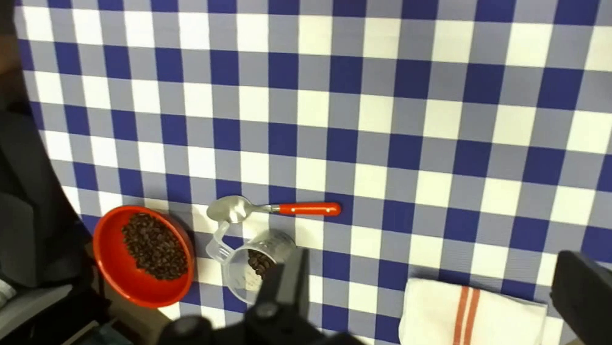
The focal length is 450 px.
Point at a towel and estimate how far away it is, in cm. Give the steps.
Position in the image: (468, 326)
Edge pixels: (399, 322), (540, 344)
Span in the image = sqrt((540 - 399)^2 + (344 - 322)^2) = 143 px
Real span: about 17.6 cm
Distance = focal length * real span / span in the image = 450 * 17.6 / 143 = 55.4 cm
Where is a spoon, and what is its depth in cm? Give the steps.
Position in the image: (230, 209)
Edge pixels: (206, 209), (341, 209)
Span in the image = 341 - 206 = 135 px
Real span: about 18.8 cm
Distance = focal length * real span / span in the image = 450 * 18.8 / 135 = 62.7 cm
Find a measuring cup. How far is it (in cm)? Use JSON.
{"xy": [273, 242], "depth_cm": 59.3}
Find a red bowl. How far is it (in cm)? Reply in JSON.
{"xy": [151, 292], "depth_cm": 68.3}
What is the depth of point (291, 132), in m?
0.58
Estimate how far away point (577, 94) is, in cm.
48.2
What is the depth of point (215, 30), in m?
0.56
